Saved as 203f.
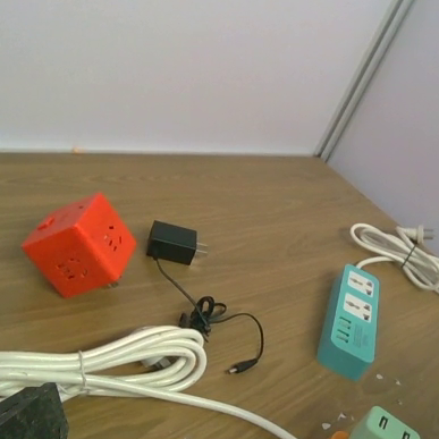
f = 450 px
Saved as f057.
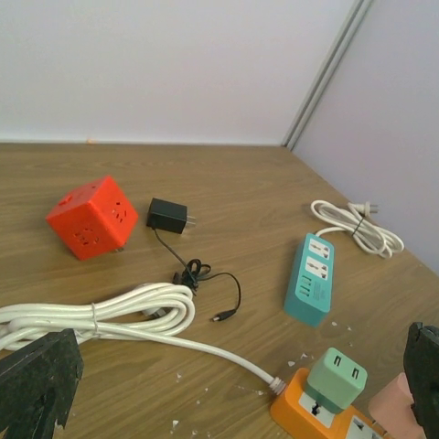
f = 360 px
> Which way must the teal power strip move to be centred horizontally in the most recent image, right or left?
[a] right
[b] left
[b]
